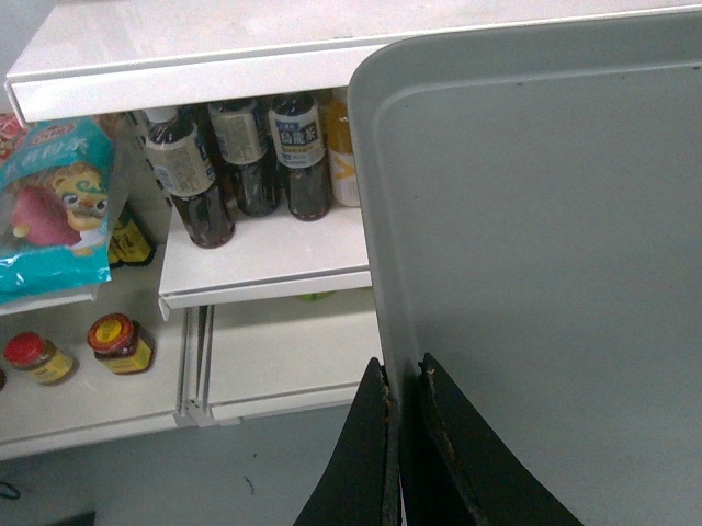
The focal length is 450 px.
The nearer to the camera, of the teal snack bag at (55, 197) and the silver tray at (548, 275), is the silver tray.
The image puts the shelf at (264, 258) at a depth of 24.2 in.
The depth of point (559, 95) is 6.0 in.
